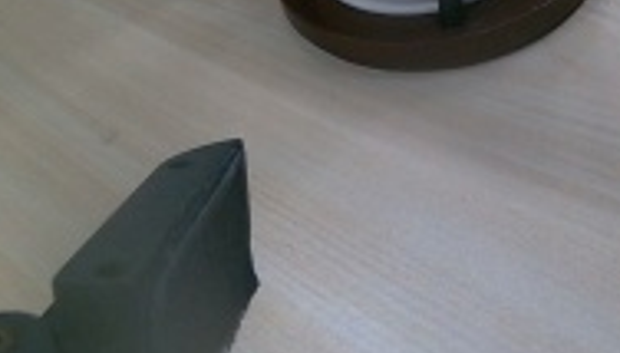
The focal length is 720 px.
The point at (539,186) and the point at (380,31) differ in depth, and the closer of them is the point at (539,186).
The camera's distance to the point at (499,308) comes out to 0.153 metres.
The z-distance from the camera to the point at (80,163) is 0.219 metres.
